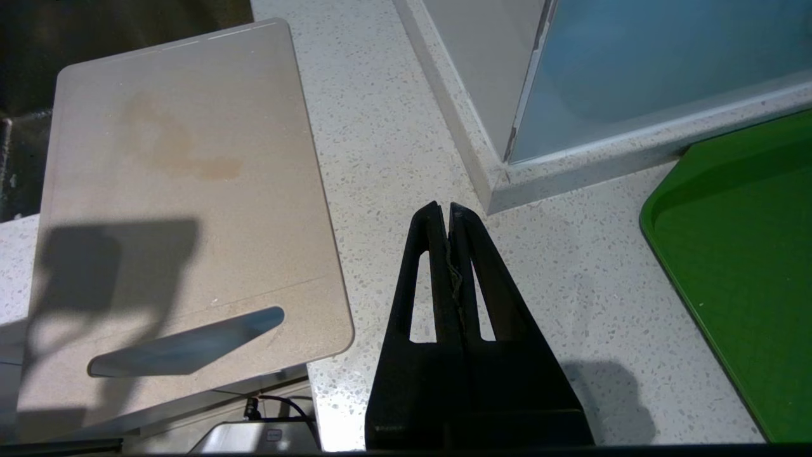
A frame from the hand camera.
The span of the cutting board @ <184, 191> from edge to edge is 27.4 cm.
